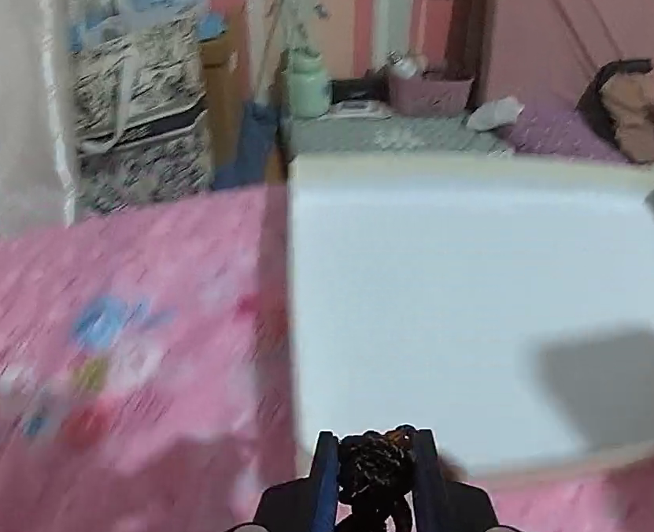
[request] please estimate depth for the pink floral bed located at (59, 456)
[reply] Around 8.9 inches.
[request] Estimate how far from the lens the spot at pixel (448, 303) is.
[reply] Roughly 12.1 inches from the viewpoint.
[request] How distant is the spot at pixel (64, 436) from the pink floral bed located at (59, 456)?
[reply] They're about 0.5 inches apart.
